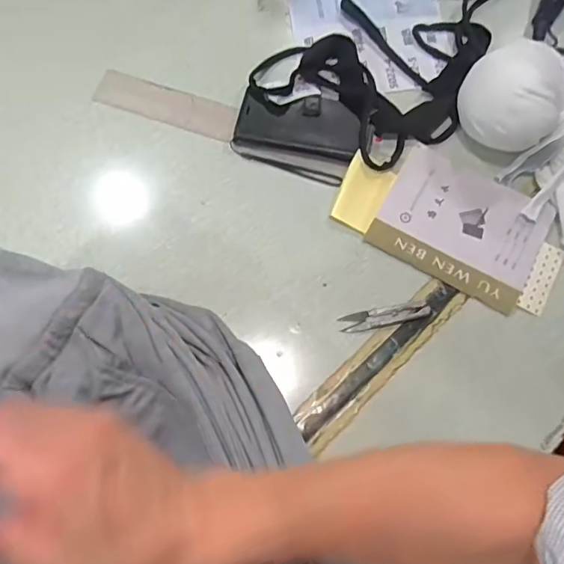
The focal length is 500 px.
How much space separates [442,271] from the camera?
57.9 centimetres

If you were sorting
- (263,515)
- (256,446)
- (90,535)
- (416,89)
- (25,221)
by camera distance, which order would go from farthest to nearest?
(416,89) → (25,221) → (256,446) → (263,515) → (90,535)

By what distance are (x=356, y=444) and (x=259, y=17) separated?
1.868 feet

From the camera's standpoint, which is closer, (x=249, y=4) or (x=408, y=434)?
(x=408, y=434)

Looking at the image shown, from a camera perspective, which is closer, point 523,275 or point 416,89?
point 523,275

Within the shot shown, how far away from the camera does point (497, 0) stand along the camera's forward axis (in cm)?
73.1

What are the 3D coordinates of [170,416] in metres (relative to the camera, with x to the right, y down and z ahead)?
(-0.095, 0.114, 0.425)

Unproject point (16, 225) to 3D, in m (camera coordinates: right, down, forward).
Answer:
(-0.312, -0.066, 0.591)

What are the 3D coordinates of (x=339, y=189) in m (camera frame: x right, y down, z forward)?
(0.069, -0.112, 0.608)

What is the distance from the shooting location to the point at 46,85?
66.4 centimetres

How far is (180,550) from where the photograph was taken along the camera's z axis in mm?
256

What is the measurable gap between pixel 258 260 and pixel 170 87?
0.272 meters

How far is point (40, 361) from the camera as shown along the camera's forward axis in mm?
422

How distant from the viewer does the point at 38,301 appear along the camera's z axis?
0.435 meters

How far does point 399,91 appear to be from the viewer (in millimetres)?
658

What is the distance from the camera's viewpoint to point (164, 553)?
253 millimetres

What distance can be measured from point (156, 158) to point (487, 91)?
1.299 ft

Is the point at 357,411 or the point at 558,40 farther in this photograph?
the point at 558,40

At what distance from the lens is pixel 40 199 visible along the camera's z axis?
60.3 cm

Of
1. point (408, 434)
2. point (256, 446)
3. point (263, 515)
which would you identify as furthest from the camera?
point (408, 434)

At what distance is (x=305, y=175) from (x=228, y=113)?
13.1 centimetres

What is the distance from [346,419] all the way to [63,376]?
28.4 centimetres

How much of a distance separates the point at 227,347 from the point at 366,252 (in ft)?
0.689
